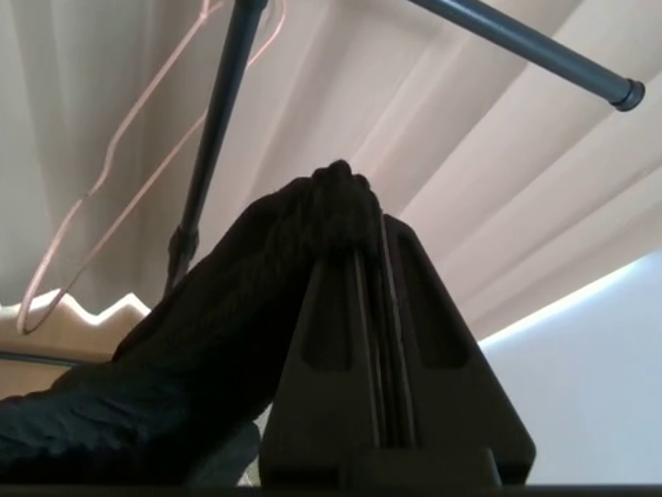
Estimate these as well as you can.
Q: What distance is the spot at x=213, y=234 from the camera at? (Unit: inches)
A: 39.1
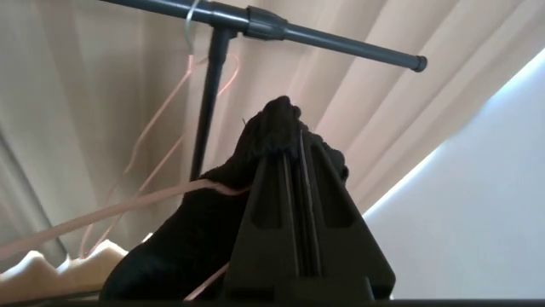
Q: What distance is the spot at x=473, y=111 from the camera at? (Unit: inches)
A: 36.5
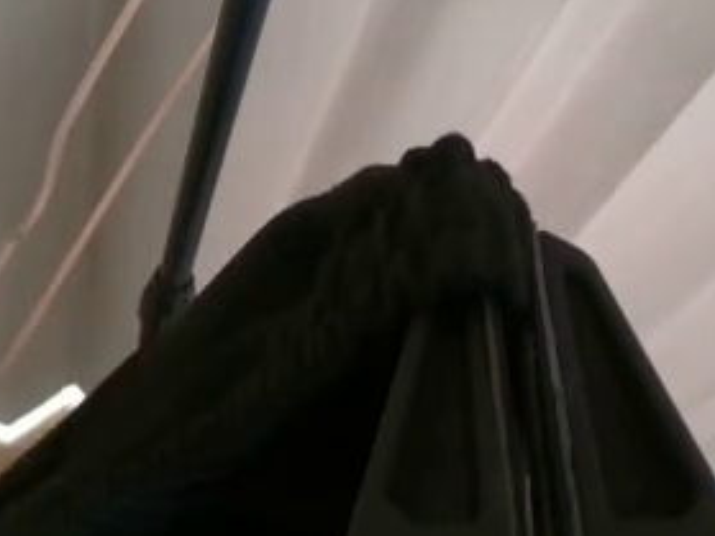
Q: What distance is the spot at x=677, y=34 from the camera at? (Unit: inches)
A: 26.5
